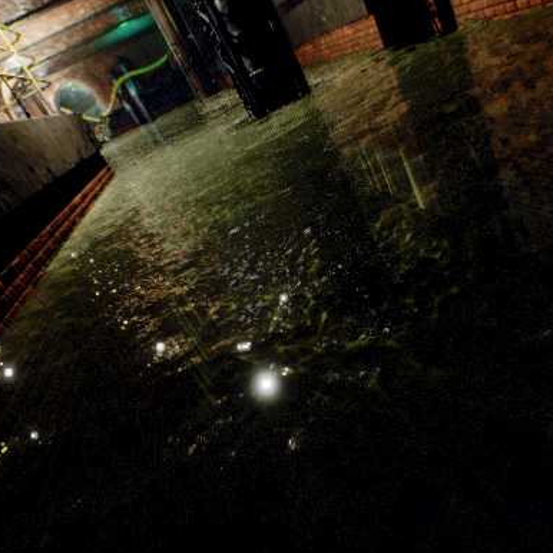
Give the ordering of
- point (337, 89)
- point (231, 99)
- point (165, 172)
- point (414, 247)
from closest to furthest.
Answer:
point (414, 247) → point (337, 89) → point (231, 99) → point (165, 172)

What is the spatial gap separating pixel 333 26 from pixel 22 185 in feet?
20.4

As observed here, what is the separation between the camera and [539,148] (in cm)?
474

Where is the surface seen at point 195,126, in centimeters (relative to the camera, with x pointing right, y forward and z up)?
(-639, 3631, 1208)

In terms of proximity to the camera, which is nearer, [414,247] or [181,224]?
[414,247]

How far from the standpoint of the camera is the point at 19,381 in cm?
277

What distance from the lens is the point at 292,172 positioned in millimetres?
6218

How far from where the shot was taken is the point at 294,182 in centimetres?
626

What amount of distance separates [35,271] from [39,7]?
59.9ft

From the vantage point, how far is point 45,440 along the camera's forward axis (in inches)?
107

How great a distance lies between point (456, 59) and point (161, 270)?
18.0 feet

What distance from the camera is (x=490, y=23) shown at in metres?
4.35

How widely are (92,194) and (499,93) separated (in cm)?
525

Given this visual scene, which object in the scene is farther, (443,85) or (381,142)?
(381,142)

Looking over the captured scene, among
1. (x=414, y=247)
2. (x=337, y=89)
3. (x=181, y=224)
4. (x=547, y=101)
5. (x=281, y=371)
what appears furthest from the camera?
(x=181, y=224)

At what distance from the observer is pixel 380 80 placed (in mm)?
7446

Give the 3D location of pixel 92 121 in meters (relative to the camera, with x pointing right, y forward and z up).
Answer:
(-17.95, 45.11, 15.42)

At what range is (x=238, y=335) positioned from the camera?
8.64 metres

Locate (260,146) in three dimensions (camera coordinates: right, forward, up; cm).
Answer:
(-83, 2410, 699)

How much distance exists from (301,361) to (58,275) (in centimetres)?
451

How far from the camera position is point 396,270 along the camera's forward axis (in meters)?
8.36

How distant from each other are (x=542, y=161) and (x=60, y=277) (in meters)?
4.97
